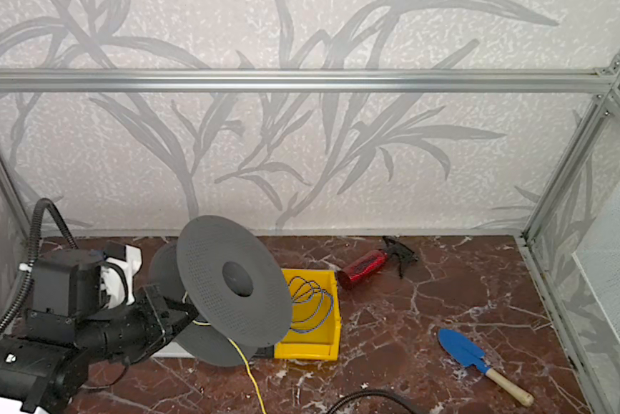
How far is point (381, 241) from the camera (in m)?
1.22
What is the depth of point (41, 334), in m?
0.53
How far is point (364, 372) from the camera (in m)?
1.01
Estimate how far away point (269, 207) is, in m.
1.23
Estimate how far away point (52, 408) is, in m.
0.49
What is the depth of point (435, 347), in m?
1.04
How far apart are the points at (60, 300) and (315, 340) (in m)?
0.61
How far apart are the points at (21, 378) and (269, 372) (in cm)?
59.0
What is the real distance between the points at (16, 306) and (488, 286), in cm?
97.0
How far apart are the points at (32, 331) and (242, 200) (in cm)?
74.6
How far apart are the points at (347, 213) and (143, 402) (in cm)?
63.2
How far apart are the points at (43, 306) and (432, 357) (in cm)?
76.7
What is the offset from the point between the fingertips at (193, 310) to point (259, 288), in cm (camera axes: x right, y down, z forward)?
8.8, -2.9, 2.2
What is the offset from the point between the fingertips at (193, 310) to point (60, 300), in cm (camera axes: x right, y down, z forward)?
-10.6, -2.1, -19.2
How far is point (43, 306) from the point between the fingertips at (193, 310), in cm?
22.6
